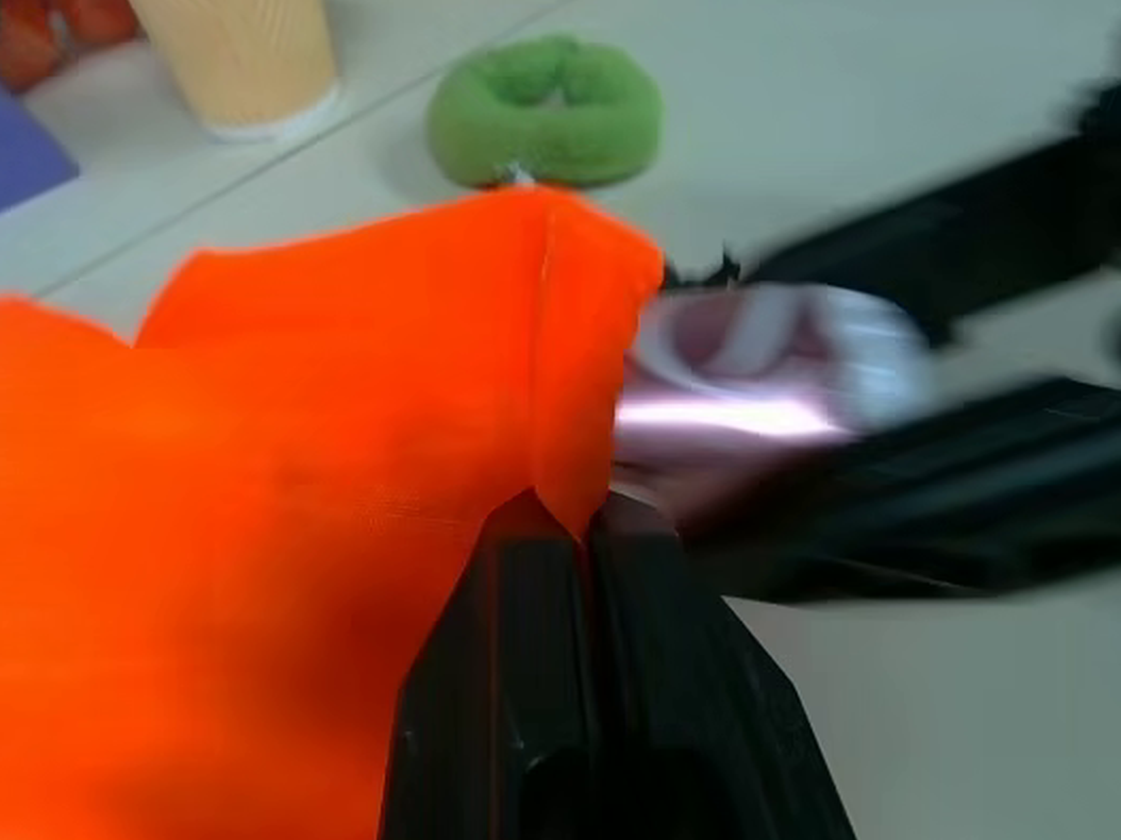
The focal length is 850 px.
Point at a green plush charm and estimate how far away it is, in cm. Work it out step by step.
Pixel: (556, 109)
Endpoints: (428, 111), (662, 111)
Size in the image = 662 - 428 = 234 px
Physical size ≈ 7.1 cm
Depth = focal length * physical size / size in the image = 850 * 7.1 / 234 = 25.8 cm
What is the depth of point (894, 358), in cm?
9.6
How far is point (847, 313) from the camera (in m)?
0.10
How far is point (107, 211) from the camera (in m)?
0.29
